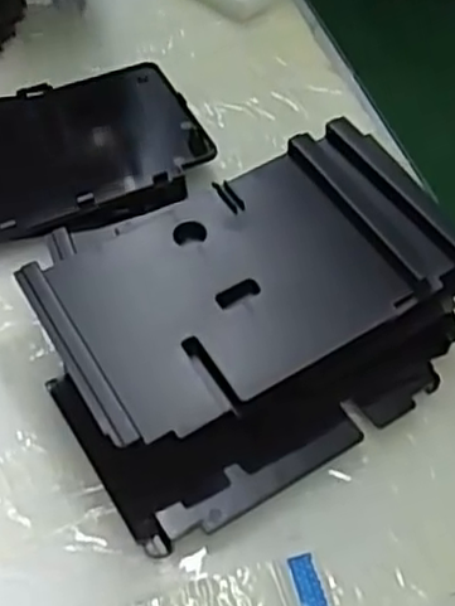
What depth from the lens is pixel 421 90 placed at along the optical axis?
909 millimetres

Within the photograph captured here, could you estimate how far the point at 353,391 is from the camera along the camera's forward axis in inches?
18.54

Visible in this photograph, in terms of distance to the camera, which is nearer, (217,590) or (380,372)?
(217,590)

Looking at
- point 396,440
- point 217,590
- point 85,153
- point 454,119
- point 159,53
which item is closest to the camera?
point 217,590

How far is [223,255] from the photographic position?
0.471m

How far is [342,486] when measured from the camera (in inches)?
17.66

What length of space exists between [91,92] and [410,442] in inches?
13.65

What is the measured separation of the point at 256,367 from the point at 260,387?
1.3 centimetres

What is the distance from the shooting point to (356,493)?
447mm

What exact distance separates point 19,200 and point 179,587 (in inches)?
10.59

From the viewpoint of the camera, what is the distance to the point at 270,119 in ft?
2.058

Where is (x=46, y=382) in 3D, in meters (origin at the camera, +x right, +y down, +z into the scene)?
(-0.101, 0.043, 0.488)

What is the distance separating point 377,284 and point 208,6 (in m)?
0.359

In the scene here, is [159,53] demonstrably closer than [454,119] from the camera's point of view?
Yes

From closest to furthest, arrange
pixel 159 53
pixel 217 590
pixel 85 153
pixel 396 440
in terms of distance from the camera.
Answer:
pixel 217 590, pixel 396 440, pixel 85 153, pixel 159 53

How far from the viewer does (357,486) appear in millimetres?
449

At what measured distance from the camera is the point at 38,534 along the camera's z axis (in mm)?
437

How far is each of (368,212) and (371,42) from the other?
0.458 meters

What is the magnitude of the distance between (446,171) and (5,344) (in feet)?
1.949

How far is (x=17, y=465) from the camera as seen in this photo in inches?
18.06

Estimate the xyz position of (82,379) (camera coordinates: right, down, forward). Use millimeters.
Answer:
(-69, 36, 419)

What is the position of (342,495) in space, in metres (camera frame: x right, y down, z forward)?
(0.058, 0.096, 0.446)

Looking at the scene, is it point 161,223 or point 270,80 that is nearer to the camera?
point 161,223
